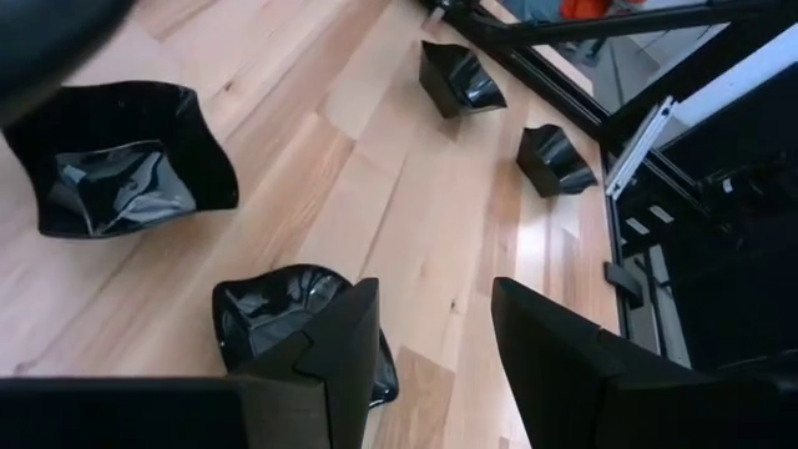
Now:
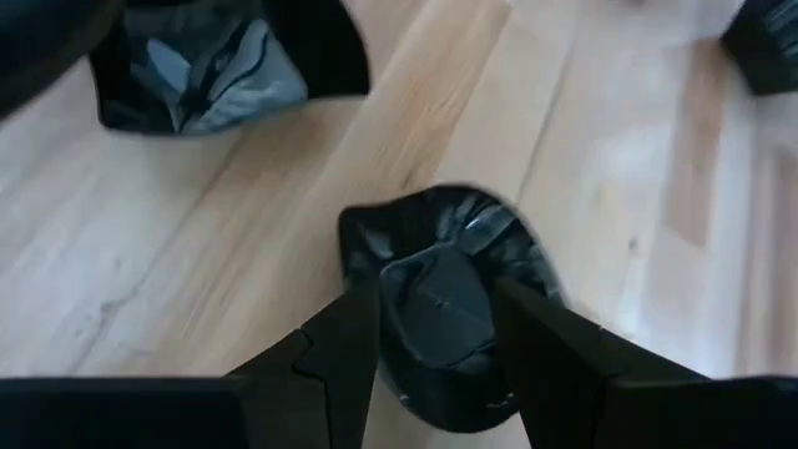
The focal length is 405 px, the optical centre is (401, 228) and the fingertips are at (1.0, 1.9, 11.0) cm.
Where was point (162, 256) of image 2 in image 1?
[71, 326]
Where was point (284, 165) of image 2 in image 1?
[176, 256]
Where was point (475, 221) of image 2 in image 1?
[315, 289]
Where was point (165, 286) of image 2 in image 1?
[71, 348]
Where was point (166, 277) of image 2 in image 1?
[73, 342]
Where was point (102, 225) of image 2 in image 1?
[24, 304]
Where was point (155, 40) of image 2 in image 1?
[76, 170]
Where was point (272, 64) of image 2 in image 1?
[168, 186]
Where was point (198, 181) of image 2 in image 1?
[107, 269]
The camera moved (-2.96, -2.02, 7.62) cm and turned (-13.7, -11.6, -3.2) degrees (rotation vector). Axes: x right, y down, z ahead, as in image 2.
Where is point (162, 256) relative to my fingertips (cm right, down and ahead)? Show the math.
Match in image 1: (71, 326)
Lens distortion: small
With the camera's turn undone = (71, 326) rotated by (13.7, 11.6, 3.2) degrees = (193, 207)
Disparity in y = 207 − 256 = -49 px
Pixels from centre = 207 − 228 = -21 px
Depth = (focal length × move down − pixels from centre × move ahead) / disparity = (405 × (-2.02) − (-21) × 7.62) / (-49) = (-818.1 − (-160.02)) / (-49) = -658.08 / (-49) = 13.4 cm
Right of the camera = (x − centre x) × depth / focal length = (162 − 401) × 13.4 / 405 = -7.9 cm
Down from the camera = (y − centre y) × depth / focal length = (256 − 228) × 13.4 / 405 = 0.9 cm
From the fingertips = (right, down, depth) − fingertips = (-7.9, 0.9, 13.4) − (1.0, 1.9, 11.0) = (-8.9, -1.0, 2.4) cm
Between the fingers? no
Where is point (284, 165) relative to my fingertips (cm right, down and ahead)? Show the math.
Match in image 1: (176, 256)
Lens distortion: small, but the shift is too small to rely on once the turn is undone
Estimated depth ≈ 16.2 cm
Right of the camera = (x − centre x) × depth / focal length = (284 − 401) × 16.2 / 405 = -4.7 cm
Down from the camera = (y − centre y) × depth / focal length = (165 − 228) × 16.2 / 405 = -2.5 cm
From the fingertips = (right, down, depth) − fingertips = (-4.7, -2.5, 16.2) − (1.0, 1.9, 11.0) = (-5.7, -4.4, 5.2) cm
Between the fingers? no
